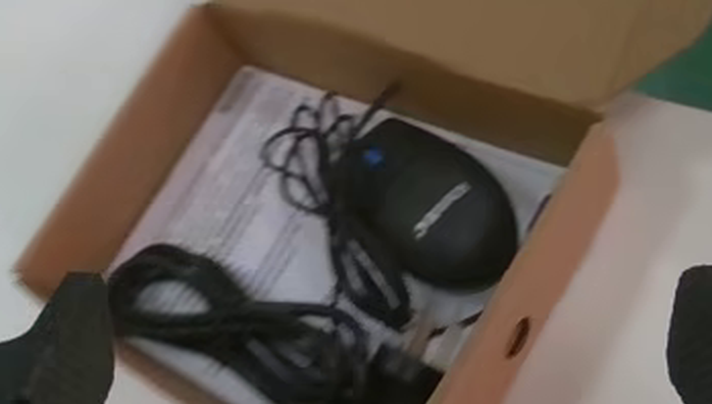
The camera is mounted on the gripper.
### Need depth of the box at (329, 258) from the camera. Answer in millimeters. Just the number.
411

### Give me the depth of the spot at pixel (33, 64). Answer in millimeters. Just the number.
615

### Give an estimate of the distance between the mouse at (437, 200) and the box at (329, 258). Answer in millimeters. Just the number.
58

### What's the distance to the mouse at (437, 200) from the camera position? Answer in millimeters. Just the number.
394

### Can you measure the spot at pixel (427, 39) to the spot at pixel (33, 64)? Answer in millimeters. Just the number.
328

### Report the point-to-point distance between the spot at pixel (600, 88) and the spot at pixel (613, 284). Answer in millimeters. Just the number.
85

